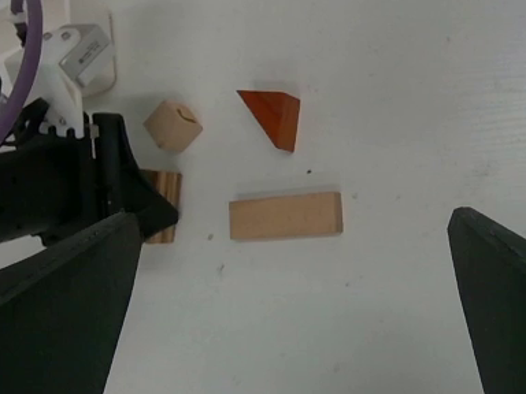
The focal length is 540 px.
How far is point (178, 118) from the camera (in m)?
0.435
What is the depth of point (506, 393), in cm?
10.7
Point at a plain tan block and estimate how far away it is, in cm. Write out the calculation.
Position in the image: (311, 215)
Edges: (284, 196), (287, 237)
Size in pixels = sqrt((287 - 284)^2 + (237 - 196)^2) = 41 px
True size: about 3.0 cm
Depth = focal length * true size / size in pixels = 540 * 3.0 / 41 = 39.5 cm
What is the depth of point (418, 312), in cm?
36.6
